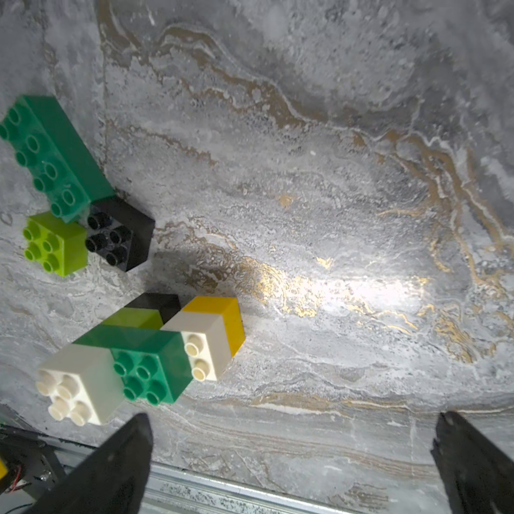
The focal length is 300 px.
The left/right displacement of the green brick located at column 52, row 152 relative to the tool tip is 14.8 centimeters left.
Along the gripper's pointing direction, the green brick located at column 52, row 152 lies ahead of the fingertips by 12.1 centimeters.
